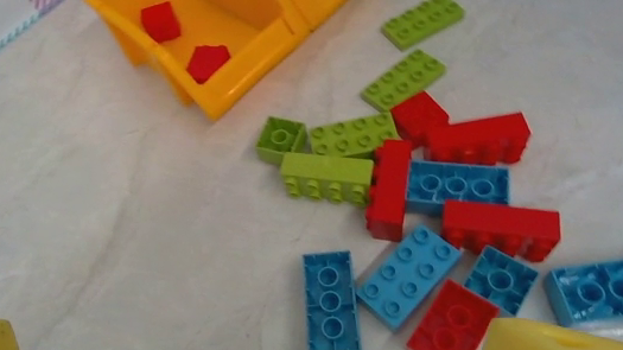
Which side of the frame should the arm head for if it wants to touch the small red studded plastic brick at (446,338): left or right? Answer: right
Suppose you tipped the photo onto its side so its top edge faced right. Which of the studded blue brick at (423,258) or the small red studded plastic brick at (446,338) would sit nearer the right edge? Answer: the studded blue brick
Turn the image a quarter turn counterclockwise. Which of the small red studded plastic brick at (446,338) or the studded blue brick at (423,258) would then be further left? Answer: the studded blue brick
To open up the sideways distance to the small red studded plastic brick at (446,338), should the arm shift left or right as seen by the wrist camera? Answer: left
